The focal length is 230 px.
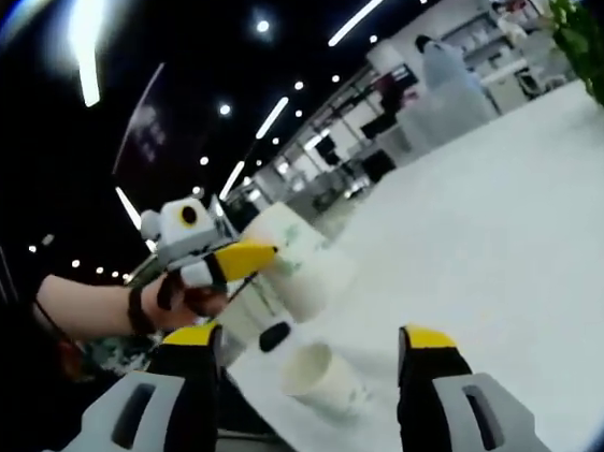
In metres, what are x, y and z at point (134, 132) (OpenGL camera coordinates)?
(-0.629, 0.352, -0.635)

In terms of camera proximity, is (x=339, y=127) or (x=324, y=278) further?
(x=339, y=127)

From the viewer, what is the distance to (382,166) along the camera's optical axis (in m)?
4.231

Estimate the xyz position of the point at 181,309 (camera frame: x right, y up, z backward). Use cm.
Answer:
(-14.8, -10.2, -23.8)

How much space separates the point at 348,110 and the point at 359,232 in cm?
550.3

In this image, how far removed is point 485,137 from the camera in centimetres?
60.2

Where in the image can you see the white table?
[511,277]

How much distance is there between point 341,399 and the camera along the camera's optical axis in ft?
0.607

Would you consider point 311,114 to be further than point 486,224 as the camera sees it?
Yes

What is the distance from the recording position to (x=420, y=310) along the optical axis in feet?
0.975

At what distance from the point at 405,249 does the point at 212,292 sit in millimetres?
409

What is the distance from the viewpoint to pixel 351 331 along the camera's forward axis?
372 mm

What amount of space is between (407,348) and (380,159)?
456.3cm

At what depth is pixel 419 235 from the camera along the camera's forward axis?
1.556 ft

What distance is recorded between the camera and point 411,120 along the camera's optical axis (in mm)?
984

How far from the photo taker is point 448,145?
2.777 ft

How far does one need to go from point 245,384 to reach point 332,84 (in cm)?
574.1

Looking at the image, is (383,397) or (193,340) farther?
(383,397)
